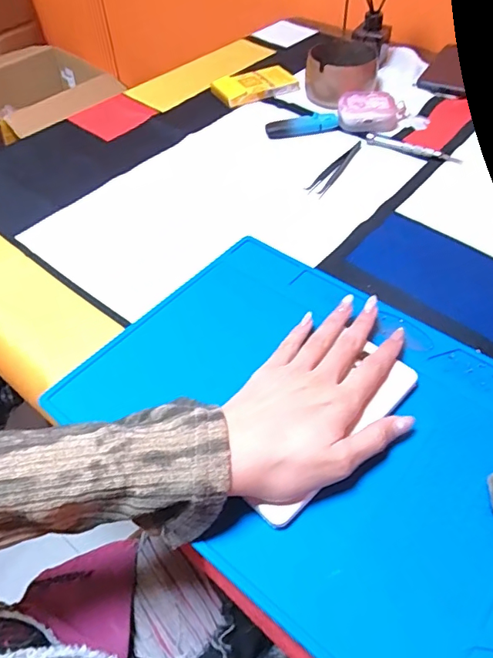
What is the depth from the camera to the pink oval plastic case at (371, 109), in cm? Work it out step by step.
Opposite edges: (337, 112), (398, 112)
True size parallel to the image plane ~ 7.1 cm
Apparent size = 398 - 337 = 61 px
Focal length ~ 500 px
Depth = focal length * true size / apparent size = 500 * 7.1 / 61 = 58.2 cm
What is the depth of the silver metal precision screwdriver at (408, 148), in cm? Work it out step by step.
Opposite edges: (365, 137), (462, 163)
True size parallel to the image plane ~ 10.8 cm
Apparent size = sqrt((462 - 365)**2 + (163 - 137)**2) = 100 px
Depth = focal length * true size / apparent size = 500 * 10.8 / 100 = 54.0 cm
